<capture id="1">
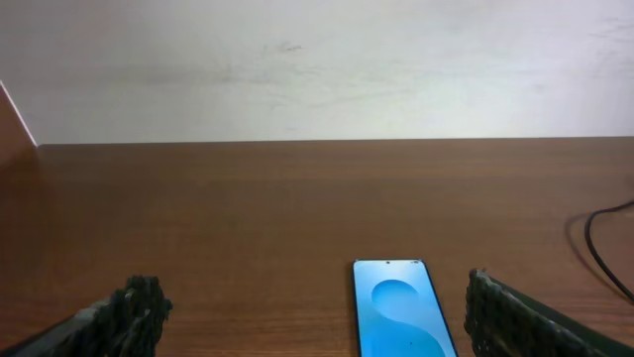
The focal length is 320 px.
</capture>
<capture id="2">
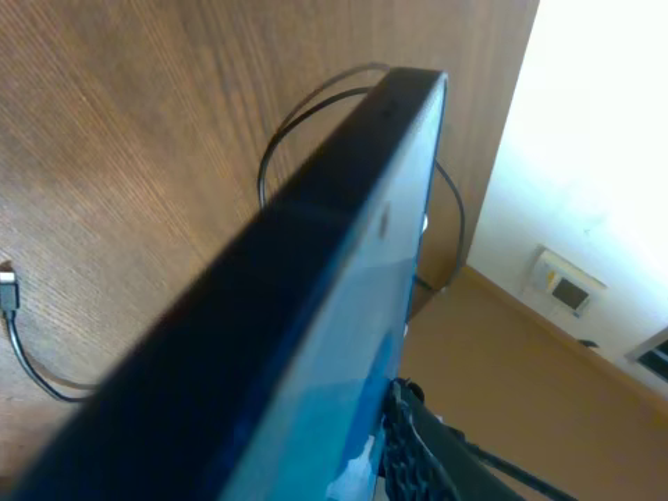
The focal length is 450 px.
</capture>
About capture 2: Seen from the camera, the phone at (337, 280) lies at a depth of 2.4 inches.
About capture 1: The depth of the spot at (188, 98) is 23.1 inches.
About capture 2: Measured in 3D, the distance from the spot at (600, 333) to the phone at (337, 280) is 39.0 inches.
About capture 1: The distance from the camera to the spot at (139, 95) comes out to 23.1 inches.
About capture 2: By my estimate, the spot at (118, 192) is 10.7 inches from the camera.
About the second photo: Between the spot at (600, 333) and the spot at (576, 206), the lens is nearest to the spot at (576, 206).
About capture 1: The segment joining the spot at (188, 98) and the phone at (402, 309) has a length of 20.1 inches.
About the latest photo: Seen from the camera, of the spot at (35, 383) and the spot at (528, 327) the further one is the spot at (528, 327).
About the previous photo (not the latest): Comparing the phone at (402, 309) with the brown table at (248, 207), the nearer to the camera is the phone.
